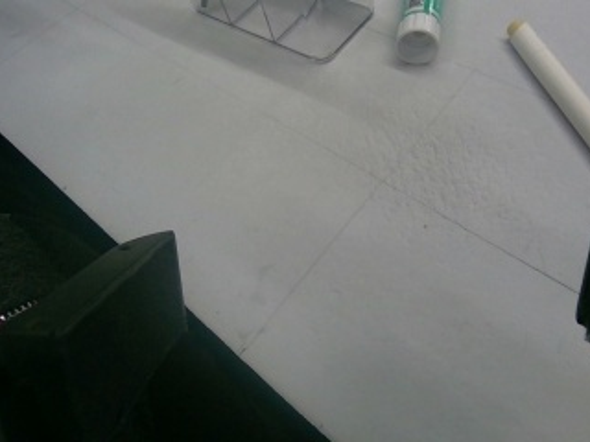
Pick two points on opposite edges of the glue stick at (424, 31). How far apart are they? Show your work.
True size: about 2.3 cm
Edge pixels: (399, 30), (440, 33)
Size in pixels = sqrt((440 - 399)^2 + (33 - 30)^2) = 41 px
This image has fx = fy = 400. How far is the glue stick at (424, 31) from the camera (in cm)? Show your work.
Depth = focal length * true size / size in pixels = 400 * 2.3 / 41 = 22.4 cm
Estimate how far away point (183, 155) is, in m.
0.24
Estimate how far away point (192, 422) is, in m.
0.17
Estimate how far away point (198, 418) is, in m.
0.17
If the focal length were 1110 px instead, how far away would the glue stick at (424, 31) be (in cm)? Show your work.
Depth = focal length * true size / size in pixels = 1110 * 2.3 / 41 = 62.3 cm
